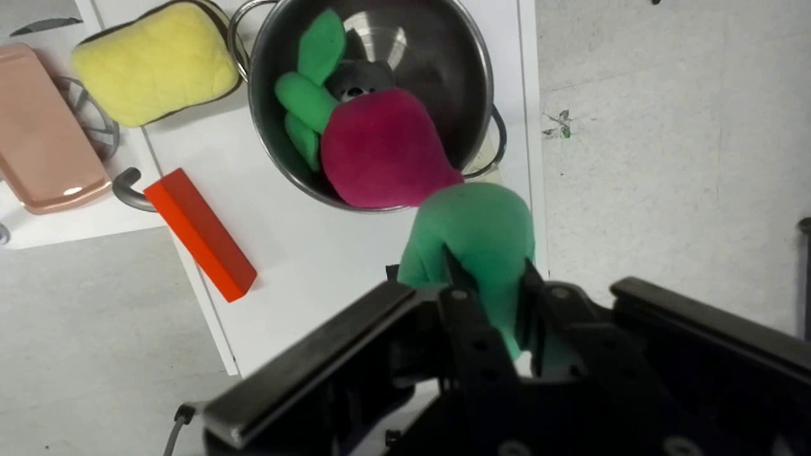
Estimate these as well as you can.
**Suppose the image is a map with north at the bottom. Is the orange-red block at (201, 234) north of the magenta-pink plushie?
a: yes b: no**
a

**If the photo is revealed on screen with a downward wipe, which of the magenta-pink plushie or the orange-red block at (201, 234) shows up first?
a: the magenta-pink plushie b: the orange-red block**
a

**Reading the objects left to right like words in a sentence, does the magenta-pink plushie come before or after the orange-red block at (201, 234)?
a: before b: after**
b

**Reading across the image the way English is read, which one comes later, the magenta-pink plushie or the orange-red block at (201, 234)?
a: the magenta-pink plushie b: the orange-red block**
a

